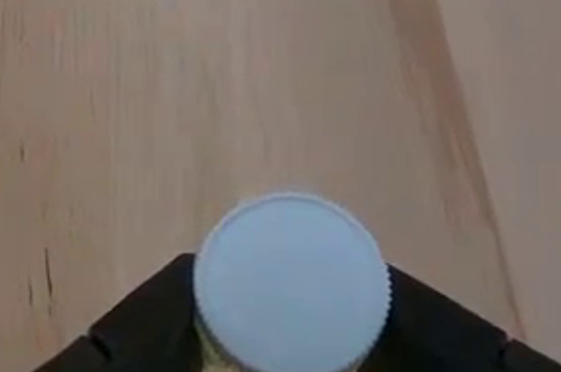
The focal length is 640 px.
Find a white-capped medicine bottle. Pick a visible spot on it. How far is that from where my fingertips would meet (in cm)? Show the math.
Where the fingertips would meet: at (286, 295), depth ≈ 11.0 cm
White-capped medicine bottle: at (292, 291), depth ≈ 8.4 cm
Ahead = object depth - fingertip depth = 8.4 - 11.0 = -2.6 cm
Right of the fingertips ≈ -0.2 cm
Down from the fingertips ≈ -0.5 cm
Distance = √(ahead² + right² + down²) = √((-2.6)² + (-0.2)² + (-0.5)²) = 2.7 cm
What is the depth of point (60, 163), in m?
0.160
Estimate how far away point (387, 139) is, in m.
0.164
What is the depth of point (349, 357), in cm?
8.2
